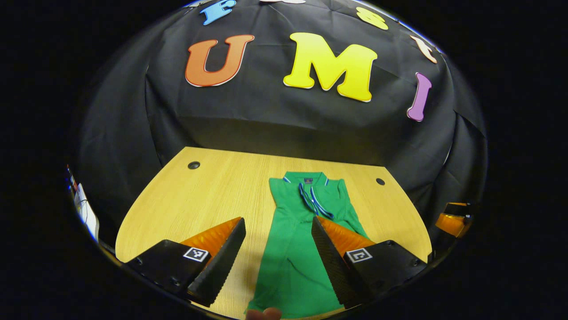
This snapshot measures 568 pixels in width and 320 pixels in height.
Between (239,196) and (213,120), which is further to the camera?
(213,120)

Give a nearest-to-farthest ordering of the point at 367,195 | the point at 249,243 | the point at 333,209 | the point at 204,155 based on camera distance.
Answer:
the point at 249,243 → the point at 333,209 → the point at 367,195 → the point at 204,155

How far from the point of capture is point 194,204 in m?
0.334

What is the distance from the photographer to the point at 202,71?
38.3 centimetres

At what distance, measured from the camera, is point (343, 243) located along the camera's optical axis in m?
0.087

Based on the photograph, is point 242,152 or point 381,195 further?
point 242,152

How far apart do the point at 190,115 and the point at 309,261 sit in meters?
0.717

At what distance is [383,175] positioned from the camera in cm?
59.8

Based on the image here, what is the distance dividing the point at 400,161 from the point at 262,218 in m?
0.783

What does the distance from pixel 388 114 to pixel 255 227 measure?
2.241 feet

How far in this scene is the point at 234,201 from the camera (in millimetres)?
381

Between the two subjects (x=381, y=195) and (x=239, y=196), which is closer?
(x=239, y=196)

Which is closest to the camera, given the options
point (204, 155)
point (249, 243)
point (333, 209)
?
point (249, 243)

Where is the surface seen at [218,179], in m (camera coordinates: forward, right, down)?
(0.450, -0.225, 0.077)

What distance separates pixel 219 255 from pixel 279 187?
0.389 m

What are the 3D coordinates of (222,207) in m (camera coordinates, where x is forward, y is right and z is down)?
(0.353, -0.173, 0.150)

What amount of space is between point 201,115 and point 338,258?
2.107 feet

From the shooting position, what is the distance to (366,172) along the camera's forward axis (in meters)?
0.604

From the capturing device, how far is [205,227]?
0.279m

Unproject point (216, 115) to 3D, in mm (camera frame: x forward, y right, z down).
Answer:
(498, -272, -205)

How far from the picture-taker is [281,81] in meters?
0.426

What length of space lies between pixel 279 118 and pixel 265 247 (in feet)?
1.558

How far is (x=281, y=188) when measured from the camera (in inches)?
17.70
